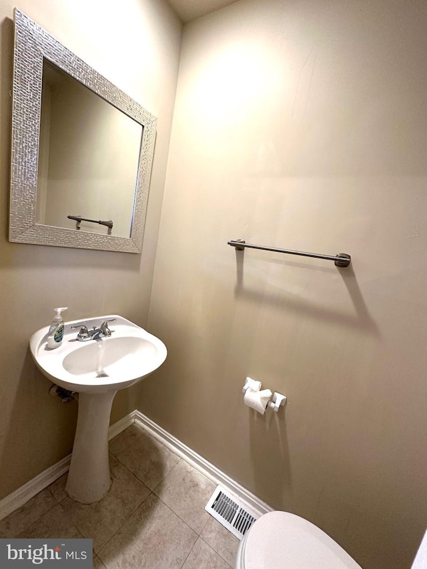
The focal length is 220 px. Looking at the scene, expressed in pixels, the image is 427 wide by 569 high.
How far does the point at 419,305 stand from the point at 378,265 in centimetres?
19

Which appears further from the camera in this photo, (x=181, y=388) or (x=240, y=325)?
(x=181, y=388)

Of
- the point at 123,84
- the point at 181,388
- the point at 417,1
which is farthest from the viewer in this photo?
the point at 181,388

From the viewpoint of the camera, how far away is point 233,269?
1.15m

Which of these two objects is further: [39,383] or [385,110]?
[39,383]

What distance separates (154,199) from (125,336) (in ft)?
2.63

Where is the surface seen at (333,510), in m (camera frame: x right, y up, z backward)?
(0.53, -1.00, -0.97)

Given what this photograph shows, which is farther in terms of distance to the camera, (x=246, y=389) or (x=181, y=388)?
(x=181, y=388)

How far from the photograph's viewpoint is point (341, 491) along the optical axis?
37.6 inches

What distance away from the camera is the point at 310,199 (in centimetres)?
96

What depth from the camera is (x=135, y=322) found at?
142 centimetres

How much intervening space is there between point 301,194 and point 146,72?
3.20 feet

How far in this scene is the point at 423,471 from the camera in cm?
81

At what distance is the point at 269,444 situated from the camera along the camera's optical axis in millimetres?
1112

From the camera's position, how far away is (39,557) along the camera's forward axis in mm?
890

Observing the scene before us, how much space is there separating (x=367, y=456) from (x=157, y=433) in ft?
4.00

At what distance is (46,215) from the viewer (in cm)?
88

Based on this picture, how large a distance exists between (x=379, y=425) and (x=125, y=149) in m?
1.68

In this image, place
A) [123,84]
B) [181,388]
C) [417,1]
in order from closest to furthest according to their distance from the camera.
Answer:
[417,1], [123,84], [181,388]

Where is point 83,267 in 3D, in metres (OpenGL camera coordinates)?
(-0.62, 0.08, -1.06)

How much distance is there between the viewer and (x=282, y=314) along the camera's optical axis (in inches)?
40.9

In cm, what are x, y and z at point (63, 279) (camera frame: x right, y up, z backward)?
(-68, 2, -100)

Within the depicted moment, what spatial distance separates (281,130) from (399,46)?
0.44m
